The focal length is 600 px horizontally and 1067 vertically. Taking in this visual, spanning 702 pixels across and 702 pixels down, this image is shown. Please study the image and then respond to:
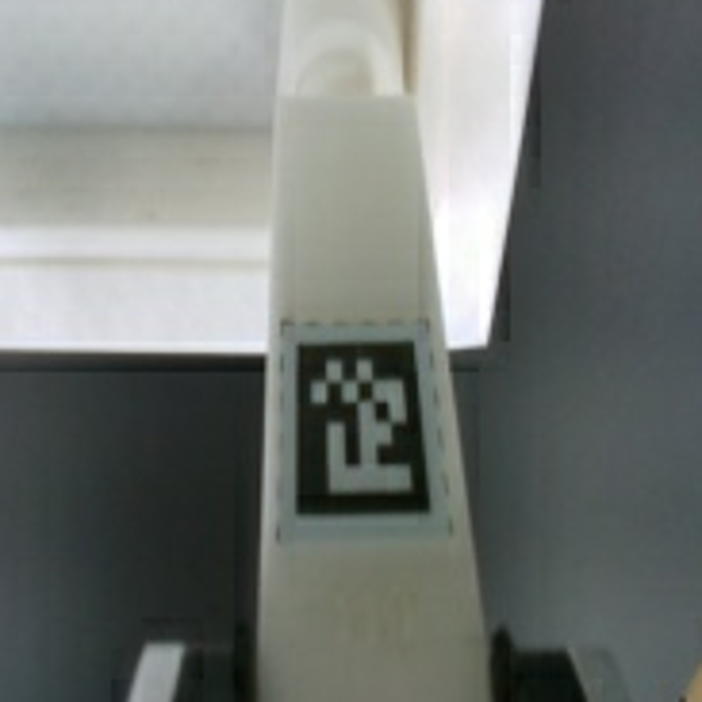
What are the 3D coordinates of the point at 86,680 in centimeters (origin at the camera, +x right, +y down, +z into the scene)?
(-15.5, 10.8, 34.9)

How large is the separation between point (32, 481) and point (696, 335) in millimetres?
276

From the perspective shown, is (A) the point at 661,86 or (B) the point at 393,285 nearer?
(B) the point at 393,285

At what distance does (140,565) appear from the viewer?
0.972 feet

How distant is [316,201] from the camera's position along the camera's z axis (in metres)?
0.10

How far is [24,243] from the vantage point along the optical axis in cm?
17.2

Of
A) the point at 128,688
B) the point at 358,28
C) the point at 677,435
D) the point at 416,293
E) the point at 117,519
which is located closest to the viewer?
the point at 416,293

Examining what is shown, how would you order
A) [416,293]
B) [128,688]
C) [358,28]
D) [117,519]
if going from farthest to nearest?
[128,688]
[117,519]
[358,28]
[416,293]

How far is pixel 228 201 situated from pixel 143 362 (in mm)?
79

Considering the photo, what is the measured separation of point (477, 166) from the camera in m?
0.16

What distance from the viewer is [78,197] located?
0.572 feet

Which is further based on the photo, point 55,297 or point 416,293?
point 55,297

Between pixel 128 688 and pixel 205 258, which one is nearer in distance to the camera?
pixel 205 258

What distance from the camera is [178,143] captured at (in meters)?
0.18

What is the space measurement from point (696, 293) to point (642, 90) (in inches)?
2.36

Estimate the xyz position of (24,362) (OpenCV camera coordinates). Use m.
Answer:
(-0.127, 0.003, 0.234)

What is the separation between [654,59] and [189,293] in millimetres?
143

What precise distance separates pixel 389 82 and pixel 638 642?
26.4 centimetres

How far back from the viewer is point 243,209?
17.4cm

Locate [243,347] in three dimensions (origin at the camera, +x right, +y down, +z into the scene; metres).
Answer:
(-0.034, -0.001, 0.189)

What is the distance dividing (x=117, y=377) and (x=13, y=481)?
7.0cm

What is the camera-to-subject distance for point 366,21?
0.486 ft

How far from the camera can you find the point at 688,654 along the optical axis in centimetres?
33.7
